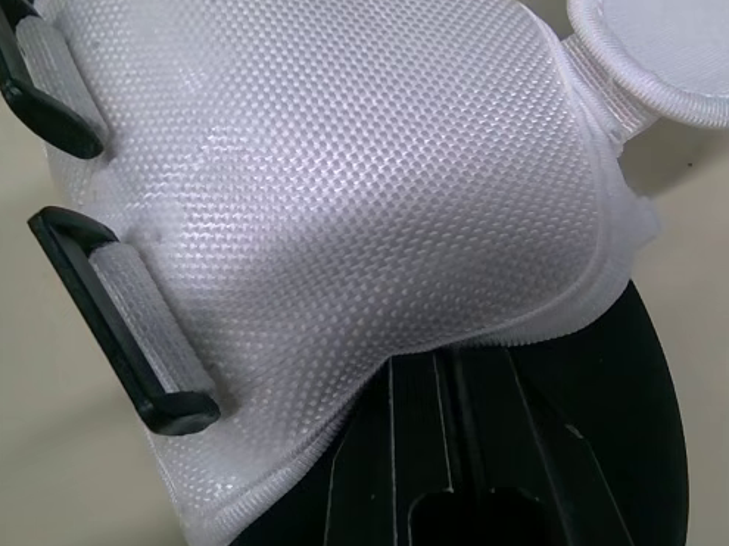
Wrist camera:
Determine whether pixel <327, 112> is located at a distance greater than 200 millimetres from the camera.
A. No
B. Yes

A. No

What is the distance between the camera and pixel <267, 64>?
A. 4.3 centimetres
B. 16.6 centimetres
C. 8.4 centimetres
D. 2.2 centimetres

C. 8.4 centimetres

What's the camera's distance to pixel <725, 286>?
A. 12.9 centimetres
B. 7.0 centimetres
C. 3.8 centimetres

A. 12.9 centimetres

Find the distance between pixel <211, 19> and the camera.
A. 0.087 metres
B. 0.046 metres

A. 0.087 metres

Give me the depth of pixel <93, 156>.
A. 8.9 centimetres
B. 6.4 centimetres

A. 8.9 centimetres

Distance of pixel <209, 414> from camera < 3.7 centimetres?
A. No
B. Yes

A. No

